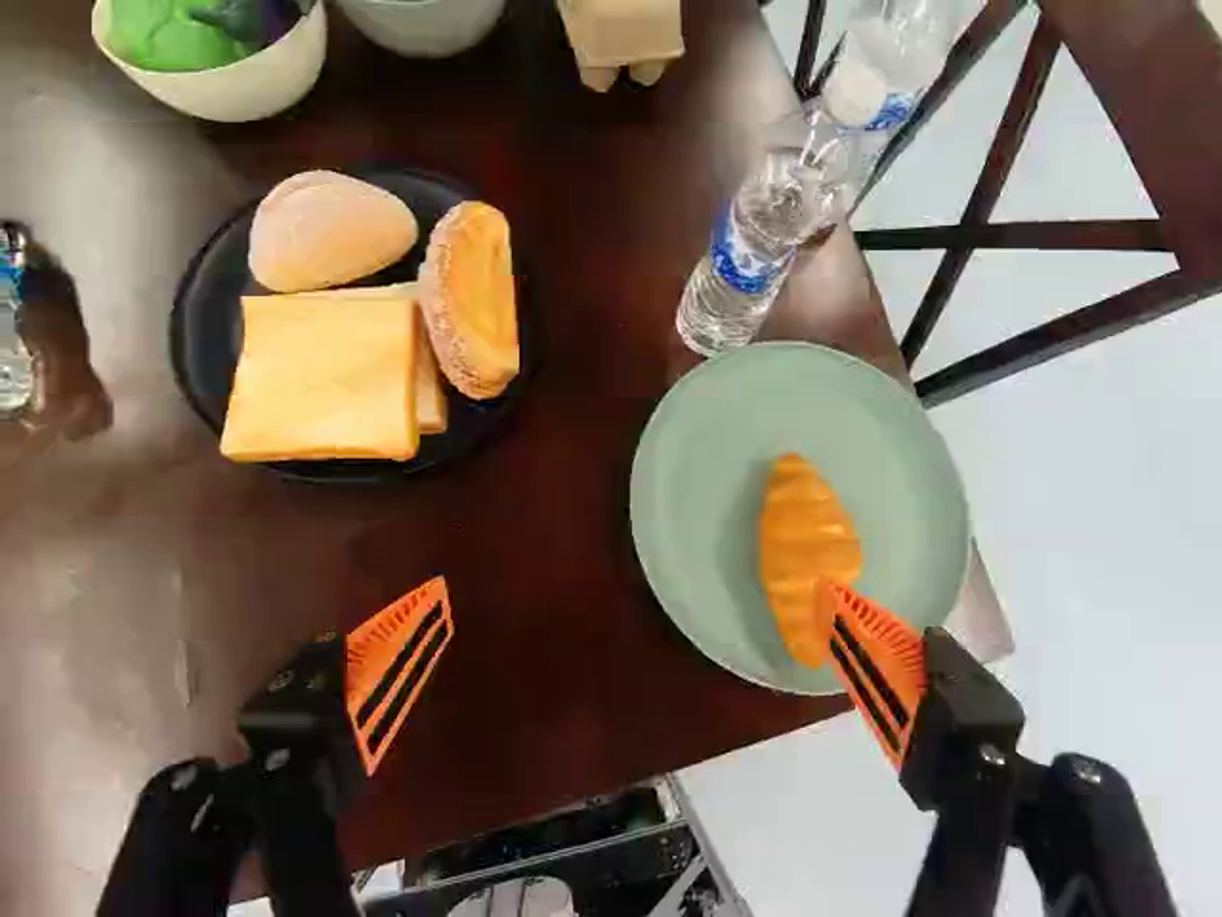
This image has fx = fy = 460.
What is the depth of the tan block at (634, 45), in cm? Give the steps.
Real size ≈ 9.9 cm
Edge pixels: (569, 45), (684, 45)
Size in pixels = 684 - 569 = 115 px
Distance = focal length · real size / size in pixels = 460 · 9.9 / 115 = 39.6 cm
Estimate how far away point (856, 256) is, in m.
0.403
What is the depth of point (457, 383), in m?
0.302
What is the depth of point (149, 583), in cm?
28.6
